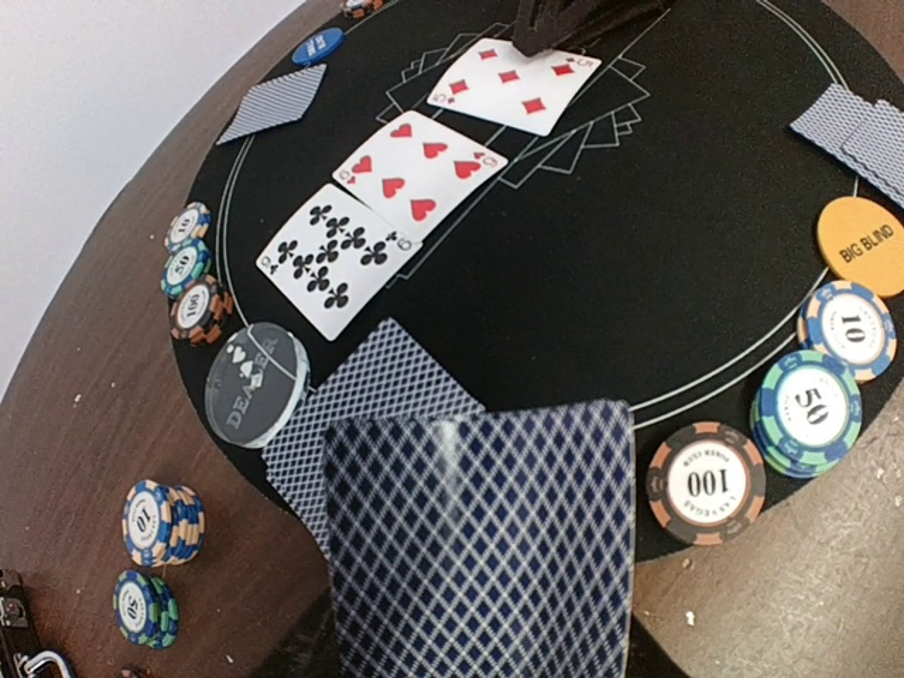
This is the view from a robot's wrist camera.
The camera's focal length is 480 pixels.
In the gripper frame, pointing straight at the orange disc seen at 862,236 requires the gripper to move up.
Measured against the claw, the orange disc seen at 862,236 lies right.
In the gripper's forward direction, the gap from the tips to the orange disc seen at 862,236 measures 9.1 cm.
